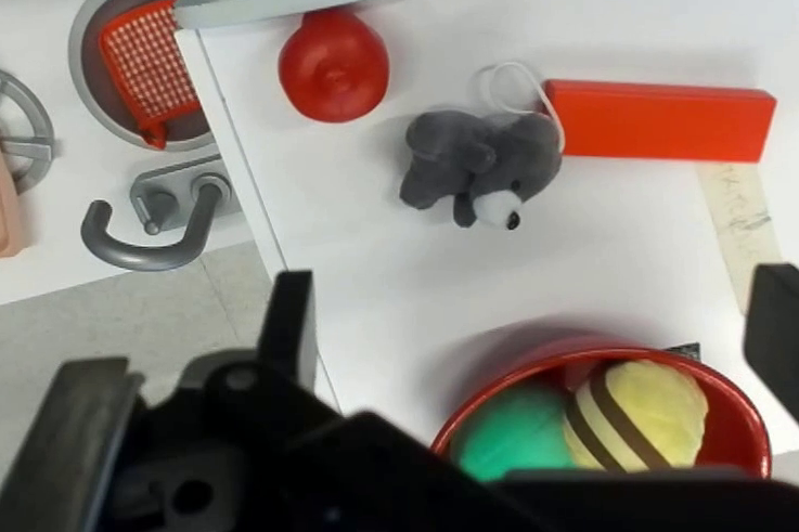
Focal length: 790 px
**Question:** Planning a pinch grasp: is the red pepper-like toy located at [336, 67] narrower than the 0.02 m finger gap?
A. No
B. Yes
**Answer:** A.

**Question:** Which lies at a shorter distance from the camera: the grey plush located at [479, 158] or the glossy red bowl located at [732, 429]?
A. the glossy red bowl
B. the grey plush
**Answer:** B.

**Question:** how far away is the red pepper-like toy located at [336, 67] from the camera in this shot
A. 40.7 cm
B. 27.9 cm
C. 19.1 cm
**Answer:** B.

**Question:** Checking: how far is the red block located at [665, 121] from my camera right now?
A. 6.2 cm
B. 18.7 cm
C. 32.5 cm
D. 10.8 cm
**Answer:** C.

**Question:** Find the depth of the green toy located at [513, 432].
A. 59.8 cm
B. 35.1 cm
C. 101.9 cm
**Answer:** B.

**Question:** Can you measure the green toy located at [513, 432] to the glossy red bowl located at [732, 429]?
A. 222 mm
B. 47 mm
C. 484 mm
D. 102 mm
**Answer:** D.

